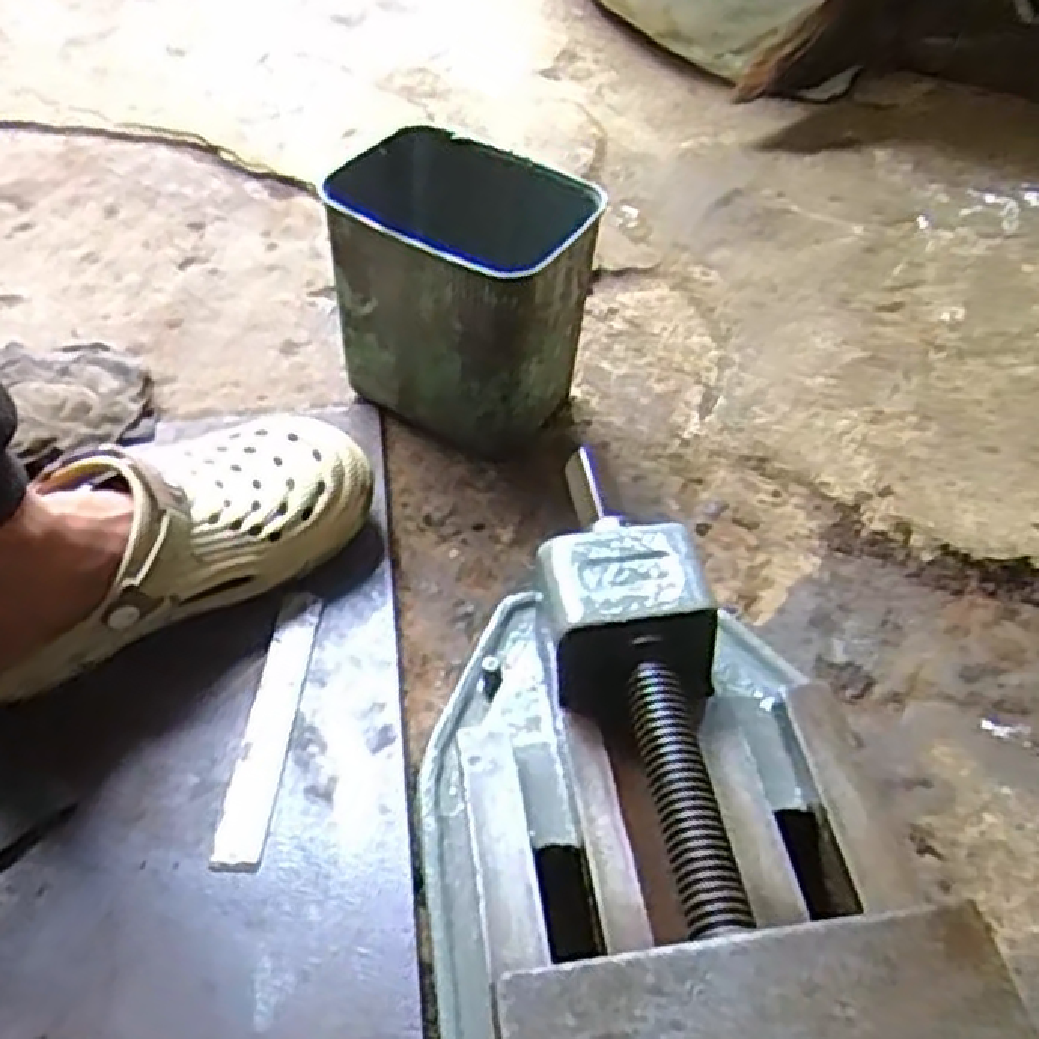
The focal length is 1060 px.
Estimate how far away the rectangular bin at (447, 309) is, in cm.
68.7
